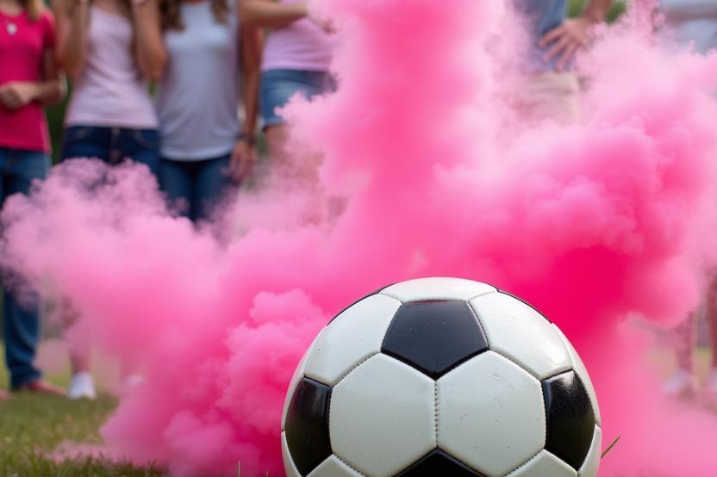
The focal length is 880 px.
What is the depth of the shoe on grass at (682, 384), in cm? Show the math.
Edge pixels: (663, 386), (696, 386)
Physical span ~ 18.9 cm
Span in pixels = 696 - 663 = 33 px
Depth = focal length * physical span / span in pixels = 880 * 18.9 / 33 = 504.0 cm
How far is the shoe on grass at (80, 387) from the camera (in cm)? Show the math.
Edge pixels: (67, 392), (96, 392)
Physical span ~ 18.0 cm
Span in pixels = 96 - 67 = 29 px
Depth = focal length * physical span / span in pixels = 880 * 18.0 / 29 = 546.2 cm
